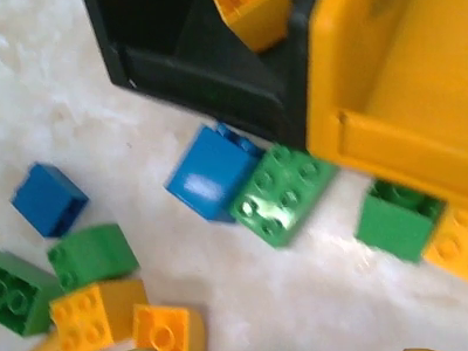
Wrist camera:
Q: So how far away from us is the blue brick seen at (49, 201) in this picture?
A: roughly 27.7 centimeters
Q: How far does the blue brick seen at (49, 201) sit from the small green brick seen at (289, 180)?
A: roughly 15.3 centimeters
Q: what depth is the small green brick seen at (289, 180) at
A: roughly 22.5 centimeters
